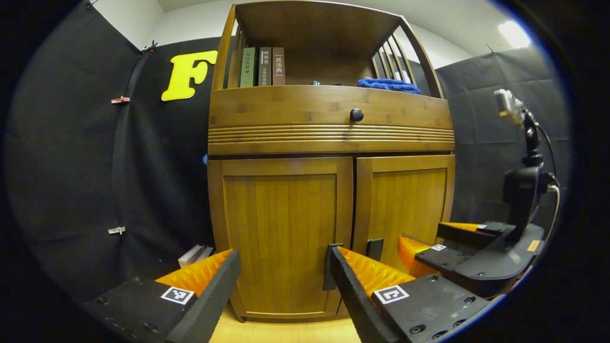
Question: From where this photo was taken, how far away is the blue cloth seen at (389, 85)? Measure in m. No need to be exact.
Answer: 0.43 metres

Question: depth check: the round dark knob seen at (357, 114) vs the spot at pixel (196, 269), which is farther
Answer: the round dark knob seen at (357, 114)

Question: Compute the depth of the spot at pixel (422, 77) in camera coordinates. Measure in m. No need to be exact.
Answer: 0.93 metres

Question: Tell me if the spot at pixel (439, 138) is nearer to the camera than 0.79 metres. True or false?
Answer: true

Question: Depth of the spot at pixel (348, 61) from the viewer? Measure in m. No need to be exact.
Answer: 0.74 metres

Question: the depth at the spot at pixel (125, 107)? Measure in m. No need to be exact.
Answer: 0.58 metres

